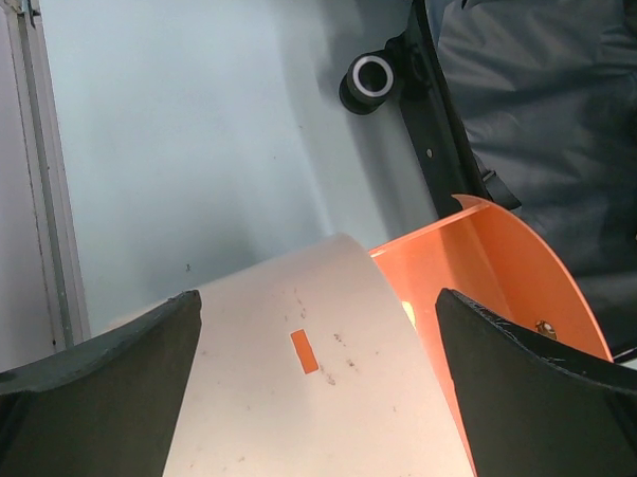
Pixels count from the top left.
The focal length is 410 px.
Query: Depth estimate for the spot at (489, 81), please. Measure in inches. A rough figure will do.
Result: 20 inches.
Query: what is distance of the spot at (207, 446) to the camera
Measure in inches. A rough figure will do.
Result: 7 inches.
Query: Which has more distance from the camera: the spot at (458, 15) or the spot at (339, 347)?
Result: The spot at (458, 15).
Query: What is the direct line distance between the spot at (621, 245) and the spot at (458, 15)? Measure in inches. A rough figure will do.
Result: 14 inches.
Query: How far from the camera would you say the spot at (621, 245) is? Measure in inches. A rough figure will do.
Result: 20 inches.
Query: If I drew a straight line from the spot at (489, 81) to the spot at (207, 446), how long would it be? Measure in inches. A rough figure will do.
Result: 20 inches.
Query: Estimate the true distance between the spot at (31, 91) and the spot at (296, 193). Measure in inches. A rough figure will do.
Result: 12 inches.
